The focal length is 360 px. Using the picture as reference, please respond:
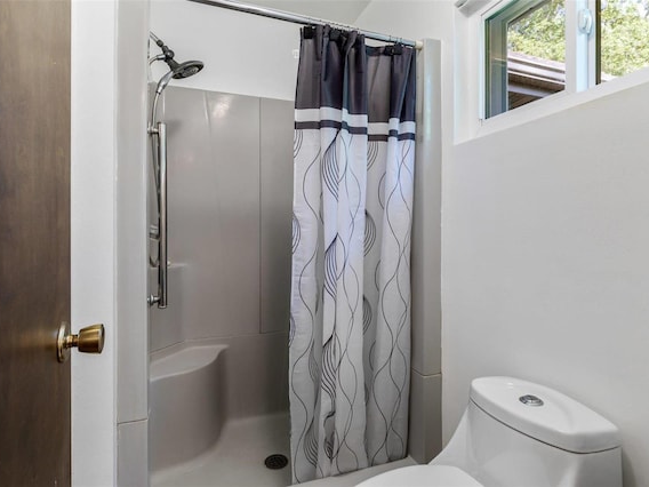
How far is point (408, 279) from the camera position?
4.59 feet

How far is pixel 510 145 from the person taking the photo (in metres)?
1.11

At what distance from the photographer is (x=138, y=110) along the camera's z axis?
1.00m

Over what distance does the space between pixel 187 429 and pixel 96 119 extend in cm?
136

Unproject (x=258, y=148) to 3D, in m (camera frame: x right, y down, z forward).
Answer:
(-0.37, -0.53, 2.01)

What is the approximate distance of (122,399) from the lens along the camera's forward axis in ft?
3.24

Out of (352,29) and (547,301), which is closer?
(547,301)

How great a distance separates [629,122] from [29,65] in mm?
1110

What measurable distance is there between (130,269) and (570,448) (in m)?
1.13

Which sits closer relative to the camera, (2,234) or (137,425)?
(2,234)

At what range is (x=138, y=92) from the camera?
1.00 m

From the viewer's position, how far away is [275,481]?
154 cm

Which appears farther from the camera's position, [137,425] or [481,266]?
[481,266]

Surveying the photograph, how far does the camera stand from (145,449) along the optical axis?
1.01 meters

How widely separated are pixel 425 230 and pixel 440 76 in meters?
0.59

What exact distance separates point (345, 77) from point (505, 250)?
2.65ft

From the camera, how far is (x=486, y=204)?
1.21m

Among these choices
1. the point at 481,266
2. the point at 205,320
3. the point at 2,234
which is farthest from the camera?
the point at 205,320

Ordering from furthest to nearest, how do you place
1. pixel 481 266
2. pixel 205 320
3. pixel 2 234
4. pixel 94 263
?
pixel 205 320 → pixel 481 266 → pixel 94 263 → pixel 2 234

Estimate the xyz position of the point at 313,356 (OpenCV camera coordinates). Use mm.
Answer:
(-42, 418, 1343)

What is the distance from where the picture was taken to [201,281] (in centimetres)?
192

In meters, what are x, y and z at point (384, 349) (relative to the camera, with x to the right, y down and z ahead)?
(0.23, 0.40, 1.38)

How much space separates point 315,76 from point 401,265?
0.76m
